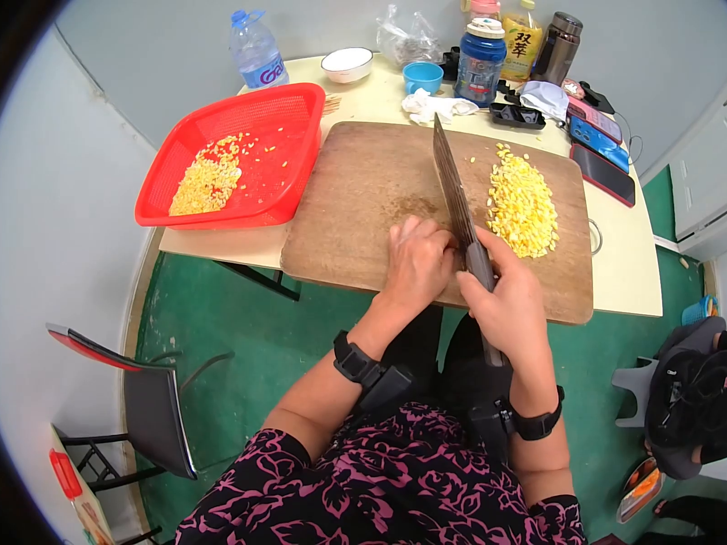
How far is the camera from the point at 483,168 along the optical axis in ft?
1.243

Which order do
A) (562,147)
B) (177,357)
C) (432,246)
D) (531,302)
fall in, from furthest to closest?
(177,357) → (562,147) → (432,246) → (531,302)

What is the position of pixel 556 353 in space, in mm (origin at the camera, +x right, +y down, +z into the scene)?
(825, 357, 966)

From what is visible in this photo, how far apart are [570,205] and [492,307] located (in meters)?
0.284

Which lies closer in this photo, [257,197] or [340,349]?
[340,349]

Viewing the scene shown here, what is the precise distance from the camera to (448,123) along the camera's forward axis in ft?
1.475

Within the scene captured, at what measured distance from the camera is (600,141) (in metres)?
0.376

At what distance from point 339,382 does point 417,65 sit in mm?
594

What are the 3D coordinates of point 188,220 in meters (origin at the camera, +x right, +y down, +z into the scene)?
(-0.334, -0.097, 0.448)

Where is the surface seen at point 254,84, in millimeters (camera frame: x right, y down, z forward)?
(-267, -428, 504)

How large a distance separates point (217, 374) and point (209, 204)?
982 millimetres

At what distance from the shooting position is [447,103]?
43.7cm

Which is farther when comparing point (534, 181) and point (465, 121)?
point (465, 121)

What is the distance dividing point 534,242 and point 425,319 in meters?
0.289

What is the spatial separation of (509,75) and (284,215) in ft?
1.945

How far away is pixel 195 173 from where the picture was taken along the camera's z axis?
0.481 m

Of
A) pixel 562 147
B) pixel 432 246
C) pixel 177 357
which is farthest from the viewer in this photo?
pixel 177 357

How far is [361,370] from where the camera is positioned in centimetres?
29.9

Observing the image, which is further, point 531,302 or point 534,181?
point 534,181

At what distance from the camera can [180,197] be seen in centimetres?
46.5

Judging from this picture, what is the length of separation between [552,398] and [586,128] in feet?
1.796

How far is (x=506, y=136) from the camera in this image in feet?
1.405

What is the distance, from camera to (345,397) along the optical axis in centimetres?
30.2
